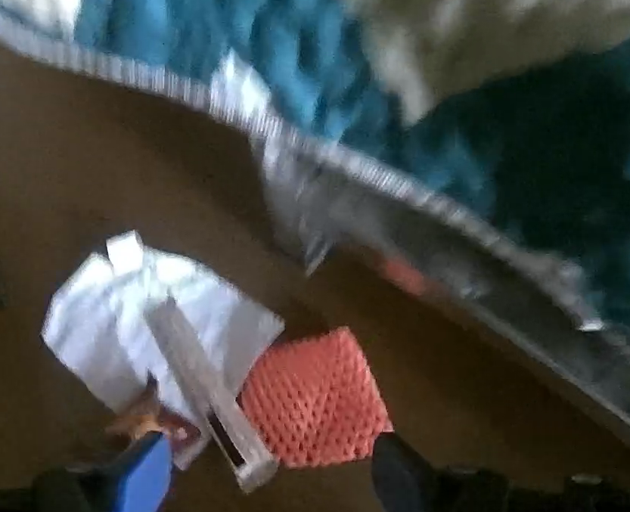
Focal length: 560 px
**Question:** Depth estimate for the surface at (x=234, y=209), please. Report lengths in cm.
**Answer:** About 47.7 cm.

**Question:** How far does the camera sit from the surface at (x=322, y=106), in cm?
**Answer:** About 19.5 cm.

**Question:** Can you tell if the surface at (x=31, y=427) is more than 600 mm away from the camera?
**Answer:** No.

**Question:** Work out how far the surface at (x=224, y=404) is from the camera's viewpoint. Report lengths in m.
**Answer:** About 0.401 m.

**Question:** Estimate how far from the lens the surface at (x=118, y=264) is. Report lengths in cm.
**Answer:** About 45.1 cm.

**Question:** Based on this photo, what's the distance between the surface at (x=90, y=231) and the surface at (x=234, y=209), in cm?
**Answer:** About 13.1 cm.

